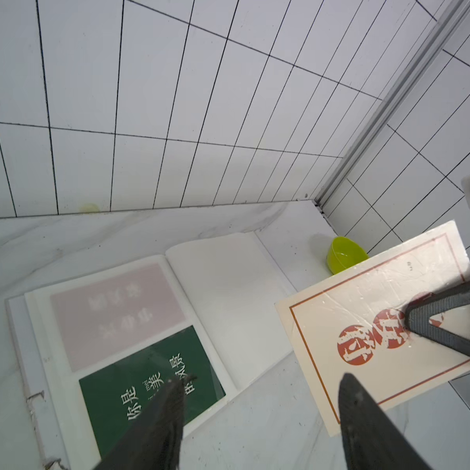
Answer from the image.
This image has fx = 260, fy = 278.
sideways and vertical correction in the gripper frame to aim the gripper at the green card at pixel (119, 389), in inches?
left by 6.1, then down by 7.7
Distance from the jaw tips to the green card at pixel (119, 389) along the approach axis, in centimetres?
13.4
